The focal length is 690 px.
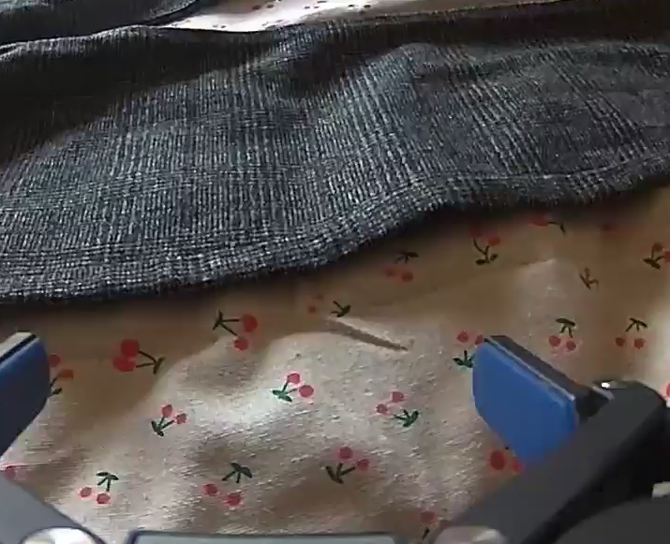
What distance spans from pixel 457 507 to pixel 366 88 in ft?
0.66

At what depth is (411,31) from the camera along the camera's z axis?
1.172ft

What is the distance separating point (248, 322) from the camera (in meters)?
0.24

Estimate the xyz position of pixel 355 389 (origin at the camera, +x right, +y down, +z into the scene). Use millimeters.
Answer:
(7, 38, 222)

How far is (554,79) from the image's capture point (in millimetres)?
320

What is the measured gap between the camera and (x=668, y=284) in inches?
9.60

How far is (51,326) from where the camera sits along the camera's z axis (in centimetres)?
23.5

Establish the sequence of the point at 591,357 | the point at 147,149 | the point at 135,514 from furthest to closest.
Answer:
the point at 147,149, the point at 591,357, the point at 135,514

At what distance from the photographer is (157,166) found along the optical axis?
28.8 cm

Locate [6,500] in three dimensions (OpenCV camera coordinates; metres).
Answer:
(-0.033, 0.025, 0.065)

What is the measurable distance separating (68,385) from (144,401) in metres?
0.03

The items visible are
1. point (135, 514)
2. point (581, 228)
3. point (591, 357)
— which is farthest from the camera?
point (581, 228)

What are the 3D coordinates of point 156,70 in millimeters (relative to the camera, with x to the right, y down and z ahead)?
(-91, -102, 339)

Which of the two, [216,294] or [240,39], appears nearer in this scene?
[216,294]

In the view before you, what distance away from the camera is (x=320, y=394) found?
0.22 m

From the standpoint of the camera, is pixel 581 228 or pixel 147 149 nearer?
pixel 581 228

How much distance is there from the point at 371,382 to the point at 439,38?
0.699 feet

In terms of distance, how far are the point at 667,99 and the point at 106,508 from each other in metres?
0.30

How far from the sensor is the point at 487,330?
23.1cm

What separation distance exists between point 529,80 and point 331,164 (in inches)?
4.41

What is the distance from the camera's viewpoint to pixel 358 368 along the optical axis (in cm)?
22.8

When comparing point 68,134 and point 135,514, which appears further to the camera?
point 68,134
